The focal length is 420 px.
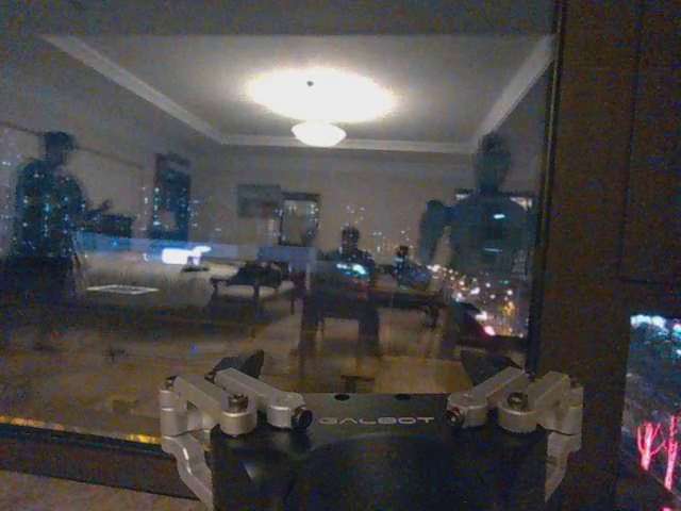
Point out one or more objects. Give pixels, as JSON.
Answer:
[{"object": "glass", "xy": [319, 213]}]

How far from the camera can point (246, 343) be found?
72.1 cm

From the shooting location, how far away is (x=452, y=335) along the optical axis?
0.761 meters

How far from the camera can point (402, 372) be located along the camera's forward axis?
0.776 metres
